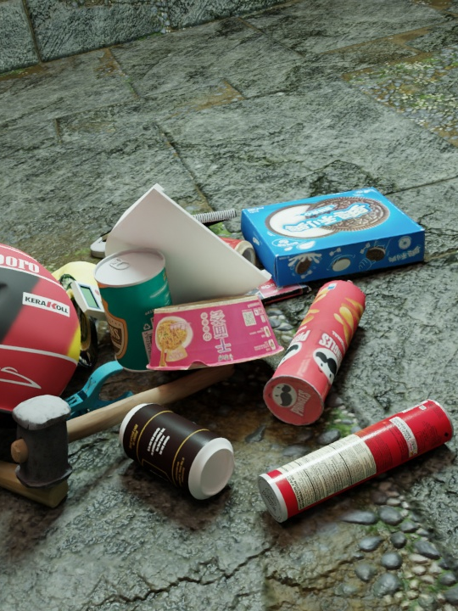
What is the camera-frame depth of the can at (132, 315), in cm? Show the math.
Edge pixels: (117, 253), (147, 369)
Real span across the line of sight ≈ 16.8 cm
Span in pixels = √((147 − 117)² + (369 − 253)²) = 120 px
Focal length ≈ 780 px
Depth = focal length × real span / span in pixels = 780 × 16.8 / 120 = 109.2 cm
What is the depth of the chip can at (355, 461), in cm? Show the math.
Edge pixels: (264, 501), (446, 413)
Real span across the line of sight ≈ 21.6 cm
Span in pixels = √((446 − 264)² + (501 − 413)²) = 202 px
Depth = focal length × real span / span in pixels = 780 × 21.6 / 202 = 83.4 cm
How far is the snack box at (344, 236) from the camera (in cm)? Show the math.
Edge pixels: (257, 256), (422, 227)
Real span across the line of sight ≈ 26.9 cm
Span in pixels = √((422 − 257)² + (256 − 227)²) = 168 px
Depth = focal length × real span / span in pixels = 780 × 26.9 / 168 = 124.9 cm
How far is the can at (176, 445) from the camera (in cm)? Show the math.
Edge pixels: (124, 417), (229, 479)
Real span across the line of sight ≈ 13.9 cm
Span in pixels = √((229 − 124)² + (479 − 417)²) = 122 px
Depth = focal length × real span / span in pixels = 780 × 13.9 / 122 = 88.9 cm
